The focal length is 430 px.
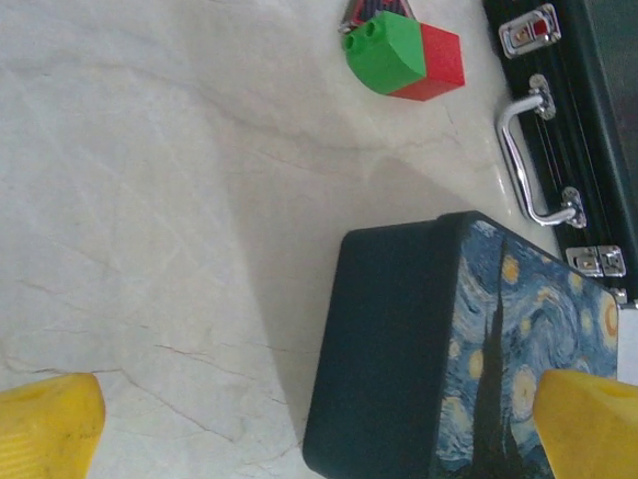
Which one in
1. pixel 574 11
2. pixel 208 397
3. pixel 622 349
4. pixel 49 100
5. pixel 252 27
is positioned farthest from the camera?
pixel 622 349

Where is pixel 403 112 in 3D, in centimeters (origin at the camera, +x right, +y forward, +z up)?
(5.4, 27.3, 8.1)

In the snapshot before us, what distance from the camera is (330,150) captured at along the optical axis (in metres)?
0.23

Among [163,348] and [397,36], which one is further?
[397,36]

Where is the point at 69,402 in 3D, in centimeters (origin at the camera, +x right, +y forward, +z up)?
(-4.7, 8.0, -3.1)

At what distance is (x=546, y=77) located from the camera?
325 millimetres

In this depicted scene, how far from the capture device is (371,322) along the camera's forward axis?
0.637ft

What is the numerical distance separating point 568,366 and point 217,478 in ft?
0.57

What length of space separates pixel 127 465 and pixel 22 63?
150 millimetres

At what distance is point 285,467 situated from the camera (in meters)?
0.20

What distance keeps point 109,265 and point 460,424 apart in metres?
0.14

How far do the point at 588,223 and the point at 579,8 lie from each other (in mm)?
164

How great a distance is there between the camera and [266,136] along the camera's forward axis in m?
0.21

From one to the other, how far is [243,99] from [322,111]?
4.8 cm

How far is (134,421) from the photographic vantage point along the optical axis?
0.530 ft

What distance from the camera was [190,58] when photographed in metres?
0.18

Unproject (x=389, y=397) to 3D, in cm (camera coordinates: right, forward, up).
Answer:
(2.8, 17.3, -6.3)

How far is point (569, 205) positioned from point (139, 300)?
1.086ft

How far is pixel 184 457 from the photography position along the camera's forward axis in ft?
0.56

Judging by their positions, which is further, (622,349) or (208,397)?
(622,349)

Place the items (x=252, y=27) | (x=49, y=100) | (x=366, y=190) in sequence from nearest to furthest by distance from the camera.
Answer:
(x=49, y=100)
(x=252, y=27)
(x=366, y=190)

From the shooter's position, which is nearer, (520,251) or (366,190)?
(520,251)

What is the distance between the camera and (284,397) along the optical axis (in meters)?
0.20
